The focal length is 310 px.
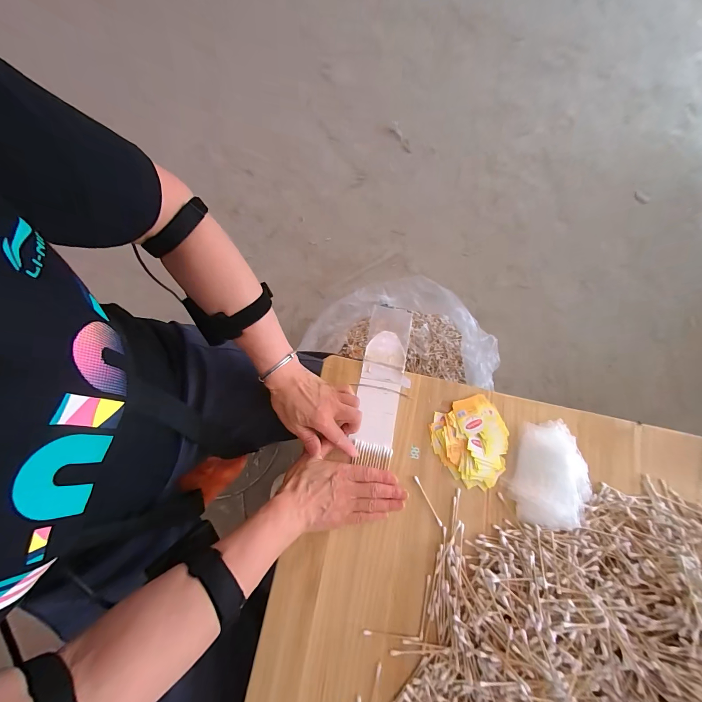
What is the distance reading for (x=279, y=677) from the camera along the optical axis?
1.224ft

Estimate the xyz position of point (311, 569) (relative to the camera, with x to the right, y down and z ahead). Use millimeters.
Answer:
(-49, 275, 389)

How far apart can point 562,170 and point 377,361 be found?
1566 millimetres

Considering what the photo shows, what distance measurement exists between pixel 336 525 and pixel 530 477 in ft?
0.90

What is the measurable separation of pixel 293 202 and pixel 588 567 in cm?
133.9

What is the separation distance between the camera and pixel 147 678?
0.719 feet

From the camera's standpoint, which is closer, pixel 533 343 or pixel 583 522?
pixel 583 522

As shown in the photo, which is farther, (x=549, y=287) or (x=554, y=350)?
(x=549, y=287)

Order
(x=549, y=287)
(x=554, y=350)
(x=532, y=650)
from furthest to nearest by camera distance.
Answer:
(x=549, y=287) > (x=554, y=350) > (x=532, y=650)

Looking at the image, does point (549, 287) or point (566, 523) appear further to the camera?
point (549, 287)

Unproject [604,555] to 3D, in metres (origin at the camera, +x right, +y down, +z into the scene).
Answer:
(0.332, 0.268, 0.405)

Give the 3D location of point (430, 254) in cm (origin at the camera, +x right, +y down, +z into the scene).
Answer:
(29.6, -35.7, 114.4)

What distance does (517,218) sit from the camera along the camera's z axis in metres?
1.28

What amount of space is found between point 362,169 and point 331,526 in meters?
1.35

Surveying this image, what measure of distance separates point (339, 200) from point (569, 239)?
0.96 meters

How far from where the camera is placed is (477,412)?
455mm

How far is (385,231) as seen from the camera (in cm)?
118.3

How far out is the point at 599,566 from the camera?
39.8 cm

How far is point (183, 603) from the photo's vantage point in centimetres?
25.3

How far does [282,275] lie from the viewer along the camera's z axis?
1.08 metres

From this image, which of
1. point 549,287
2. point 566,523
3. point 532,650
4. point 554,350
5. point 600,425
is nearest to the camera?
point 532,650

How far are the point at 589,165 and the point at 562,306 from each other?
2.646ft

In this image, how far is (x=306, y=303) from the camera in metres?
1.04
